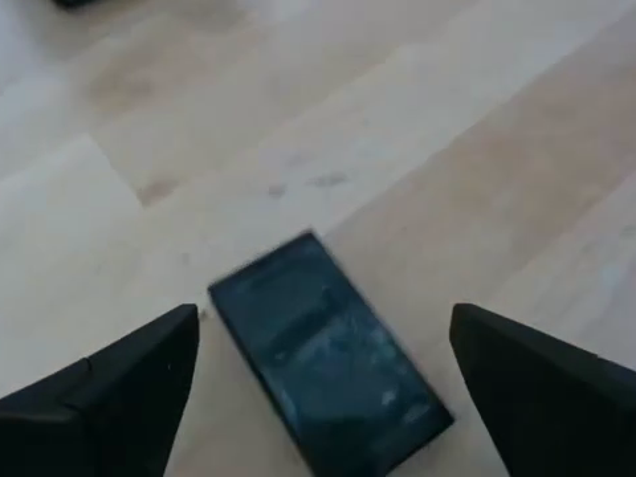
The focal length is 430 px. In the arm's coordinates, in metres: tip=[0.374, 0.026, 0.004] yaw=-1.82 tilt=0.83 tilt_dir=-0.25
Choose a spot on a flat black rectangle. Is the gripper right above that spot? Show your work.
Flat black rectangle: at (326, 350)
Going straight down, the gripper lands at: (322, 317)
Error right in the picture ≈ 0.000 m
Error up in the picture ≈ -0.008 m
Picture right, in the arm's axes = (cos(yaw), sin(yaw)) = (cos(-1.82), sin(-1.82)) = (-0.247, -0.969)
Picture up, in the arm's axes = (-sin(yaw), cos(yaw)) = (0.969, -0.247)
Move = error right × picture right + error up × picture up = 0.000 × (-0.247, -0.969) + (-0.008) × (0.969, -0.247) = (-0.008, 0.002) m
Target = tip + move = (0.374, 0.026) + (-0.008, 0.002) = (0.366, 0.028) m
Distance to move = √((-0.008)² + 0.002²) = 0.008 m
Lined up (within 0.02 m)? 0.008 < 0.02, so yes
